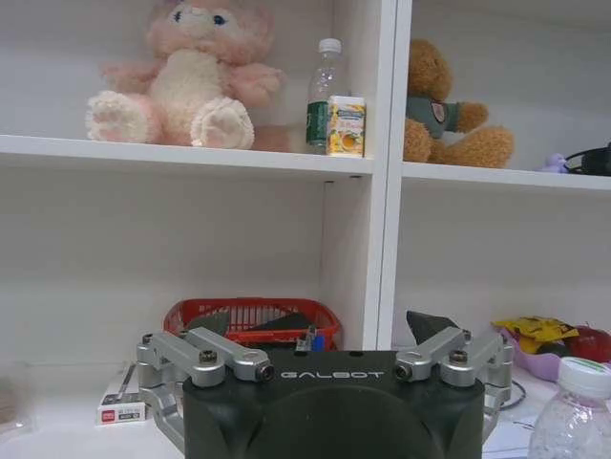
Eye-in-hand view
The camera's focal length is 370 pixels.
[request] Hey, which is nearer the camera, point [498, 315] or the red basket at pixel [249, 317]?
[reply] The nearer one is the red basket at pixel [249, 317].
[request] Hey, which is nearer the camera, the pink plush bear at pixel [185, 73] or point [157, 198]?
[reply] The nearer one is the pink plush bear at pixel [185, 73].
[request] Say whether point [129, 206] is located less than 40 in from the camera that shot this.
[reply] Yep
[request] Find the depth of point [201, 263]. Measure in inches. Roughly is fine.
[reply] 26 in or so.
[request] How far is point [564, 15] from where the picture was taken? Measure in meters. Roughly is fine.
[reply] 0.71 m, roughly.
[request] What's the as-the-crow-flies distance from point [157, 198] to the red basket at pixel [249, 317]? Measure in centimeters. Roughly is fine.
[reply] approx 26 cm
